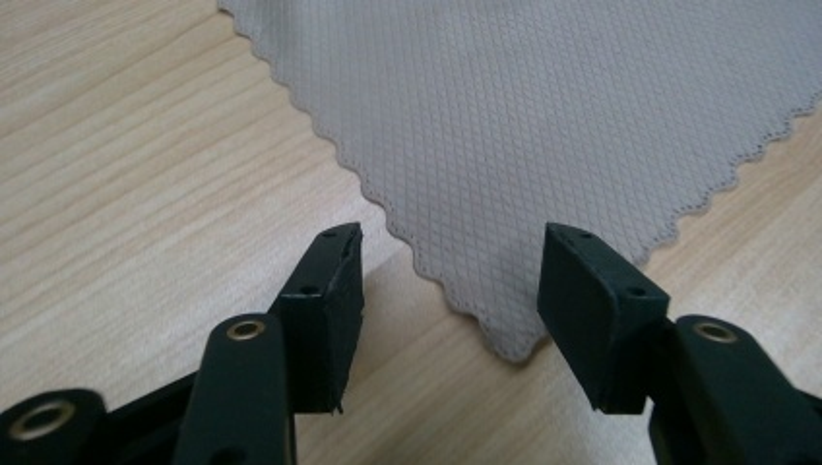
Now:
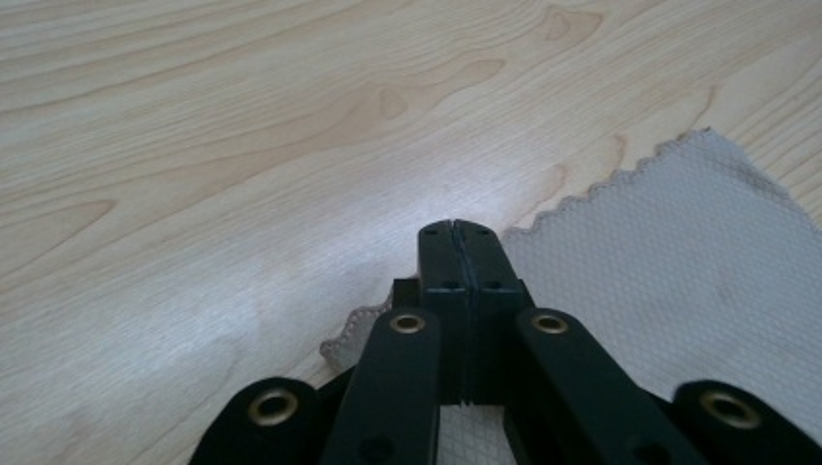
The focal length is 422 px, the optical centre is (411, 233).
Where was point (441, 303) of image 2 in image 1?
on the gripper
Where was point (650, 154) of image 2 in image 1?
out of view
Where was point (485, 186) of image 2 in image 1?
out of view
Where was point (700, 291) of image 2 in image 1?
out of view
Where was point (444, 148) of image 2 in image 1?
out of view
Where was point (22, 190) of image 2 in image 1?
out of view
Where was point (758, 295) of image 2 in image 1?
out of view
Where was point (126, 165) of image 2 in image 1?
out of view
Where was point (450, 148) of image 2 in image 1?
out of view
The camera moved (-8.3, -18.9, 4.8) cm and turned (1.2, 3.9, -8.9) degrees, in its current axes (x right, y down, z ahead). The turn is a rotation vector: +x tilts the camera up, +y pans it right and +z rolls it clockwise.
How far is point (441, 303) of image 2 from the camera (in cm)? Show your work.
In image 1: it moves with the camera, so can't triangulate
Depth by eye ≈ 8.1 cm
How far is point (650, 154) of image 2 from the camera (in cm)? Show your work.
In image 1: out of view, so can't triangulate
Depth by eye ≈ 17.7 cm
